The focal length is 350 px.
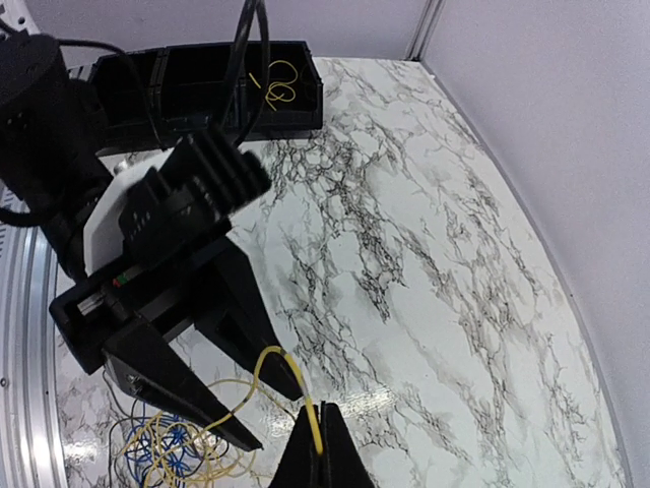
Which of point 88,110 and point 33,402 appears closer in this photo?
point 88,110

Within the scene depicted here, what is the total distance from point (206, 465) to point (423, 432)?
0.747 ft

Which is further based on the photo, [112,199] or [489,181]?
[489,181]

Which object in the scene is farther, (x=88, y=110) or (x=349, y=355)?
(x=349, y=355)

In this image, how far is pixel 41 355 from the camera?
297 mm

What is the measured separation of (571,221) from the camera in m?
0.46

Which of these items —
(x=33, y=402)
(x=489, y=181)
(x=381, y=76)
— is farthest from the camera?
(x=381, y=76)

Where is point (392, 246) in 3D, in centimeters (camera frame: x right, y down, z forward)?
(9.8, 0.7, 44.7)

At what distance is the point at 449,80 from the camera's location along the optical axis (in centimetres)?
68.9

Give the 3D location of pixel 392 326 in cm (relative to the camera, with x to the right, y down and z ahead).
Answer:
(8.8, 9.9, 38.9)

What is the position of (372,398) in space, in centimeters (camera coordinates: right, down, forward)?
(5.9, 16.6, 34.4)

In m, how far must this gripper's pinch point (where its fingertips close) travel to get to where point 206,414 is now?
0.06

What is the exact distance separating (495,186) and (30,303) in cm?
71.2

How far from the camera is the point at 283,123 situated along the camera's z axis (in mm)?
484

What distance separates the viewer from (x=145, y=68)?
497 millimetres

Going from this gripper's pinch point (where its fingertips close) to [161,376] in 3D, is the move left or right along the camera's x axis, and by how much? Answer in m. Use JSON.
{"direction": "left", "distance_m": 0.062}

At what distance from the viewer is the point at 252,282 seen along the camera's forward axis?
0.17 metres

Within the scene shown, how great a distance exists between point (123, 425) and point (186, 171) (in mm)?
328

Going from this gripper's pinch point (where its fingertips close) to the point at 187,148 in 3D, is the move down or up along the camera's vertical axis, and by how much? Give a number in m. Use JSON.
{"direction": "up", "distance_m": 0.075}

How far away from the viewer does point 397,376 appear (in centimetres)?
36.0

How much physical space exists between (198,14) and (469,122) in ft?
1.92

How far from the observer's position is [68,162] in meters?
0.14

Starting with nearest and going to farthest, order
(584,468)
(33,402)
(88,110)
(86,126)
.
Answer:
(86,126)
(88,110)
(33,402)
(584,468)

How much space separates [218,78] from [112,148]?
222mm

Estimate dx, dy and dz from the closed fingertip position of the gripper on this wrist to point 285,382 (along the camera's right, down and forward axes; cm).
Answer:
(-1.6, 1.9, 7.1)

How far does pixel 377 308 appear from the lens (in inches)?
15.67

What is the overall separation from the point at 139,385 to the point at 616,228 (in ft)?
1.90
